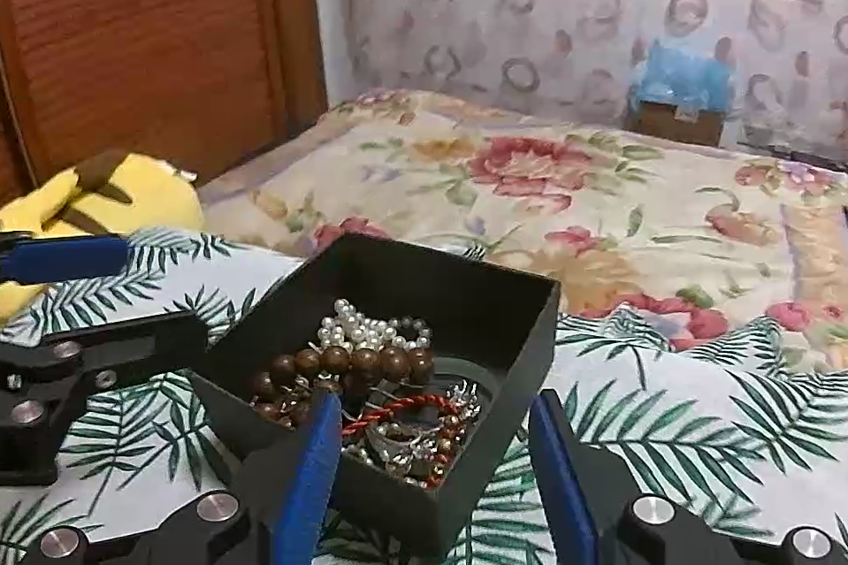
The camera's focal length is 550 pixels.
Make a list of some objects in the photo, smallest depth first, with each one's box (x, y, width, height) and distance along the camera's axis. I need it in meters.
1. brown bead bracelet: [249, 345, 185, 82], 0.249 m
2. black box: [194, 233, 366, 324], 0.273 m
3. white pearl bracelet: [317, 299, 115, 52], 0.293 m
4. brown cardboard box: [629, 102, 96, 45], 1.646 m
5. blue plastic bag: [630, 41, 101, 73], 1.709 m

